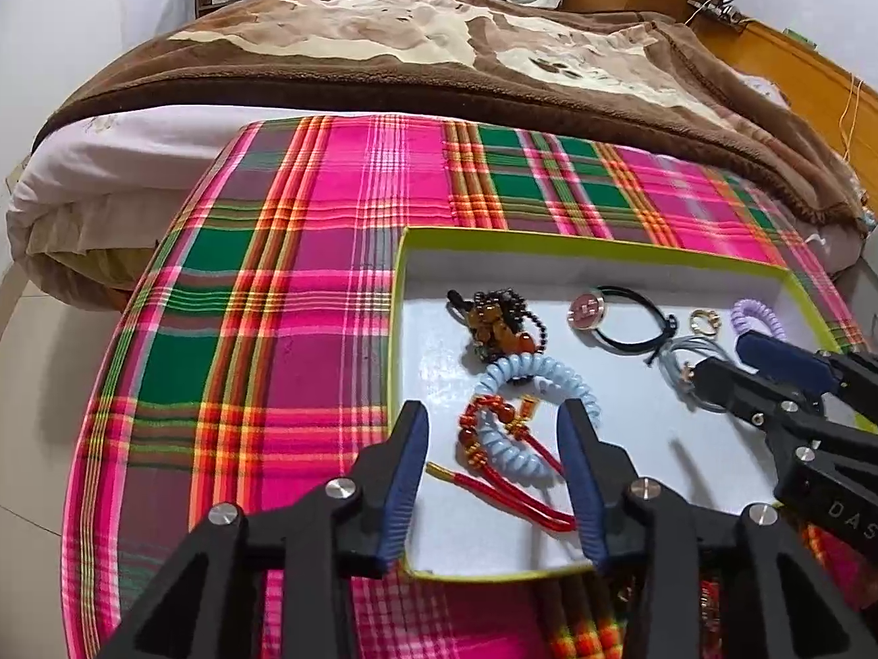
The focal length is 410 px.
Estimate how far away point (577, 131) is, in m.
0.48
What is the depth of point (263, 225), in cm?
21.3
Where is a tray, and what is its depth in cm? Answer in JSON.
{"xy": [714, 458], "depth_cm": 17.2}
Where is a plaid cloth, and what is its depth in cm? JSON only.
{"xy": [238, 387], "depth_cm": 14.9}
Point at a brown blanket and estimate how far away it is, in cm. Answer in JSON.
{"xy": [297, 27], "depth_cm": 63.3}
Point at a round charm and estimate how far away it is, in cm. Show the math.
Position in the image: (586, 309)
Endpoints: (580, 330), (593, 290)
Size in pixels = √((593 - 580)² + (330 - 290)²) = 42 px
Physical size ≈ 2.2 cm
Distance from the camera = focal length · physical size / size in pixels = 410 · 2.2 / 42 = 21.5 cm
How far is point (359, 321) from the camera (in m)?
0.19
